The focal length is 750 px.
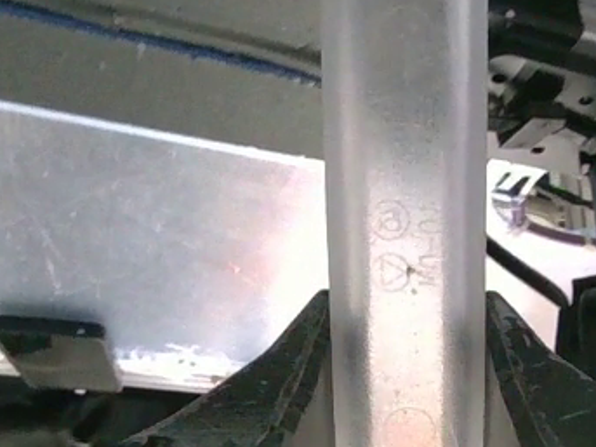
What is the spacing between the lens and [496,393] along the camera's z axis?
3.67 inches

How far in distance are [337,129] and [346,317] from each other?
1.15 inches

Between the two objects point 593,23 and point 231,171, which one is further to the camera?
point 231,171

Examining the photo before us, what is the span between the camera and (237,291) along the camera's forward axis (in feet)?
1.709

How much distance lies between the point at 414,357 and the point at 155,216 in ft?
1.082

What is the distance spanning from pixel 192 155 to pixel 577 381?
0.968ft

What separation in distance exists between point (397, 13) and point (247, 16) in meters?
0.193

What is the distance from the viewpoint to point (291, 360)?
105mm

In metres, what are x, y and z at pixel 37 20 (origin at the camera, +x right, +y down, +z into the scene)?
(-0.094, -0.075, 0.292)

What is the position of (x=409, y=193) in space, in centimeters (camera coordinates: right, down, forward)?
(1.6, -0.4, 10.7)

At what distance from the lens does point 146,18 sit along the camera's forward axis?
0.949 ft

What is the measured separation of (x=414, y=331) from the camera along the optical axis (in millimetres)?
113

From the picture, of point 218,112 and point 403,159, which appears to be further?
point 218,112

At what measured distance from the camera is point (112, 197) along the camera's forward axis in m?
0.413

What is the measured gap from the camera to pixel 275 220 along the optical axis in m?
0.424

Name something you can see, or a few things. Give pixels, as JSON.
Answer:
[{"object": "clear plastic scoop", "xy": [403, 197]}]

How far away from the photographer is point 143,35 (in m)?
0.297

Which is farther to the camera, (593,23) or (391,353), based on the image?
(593,23)
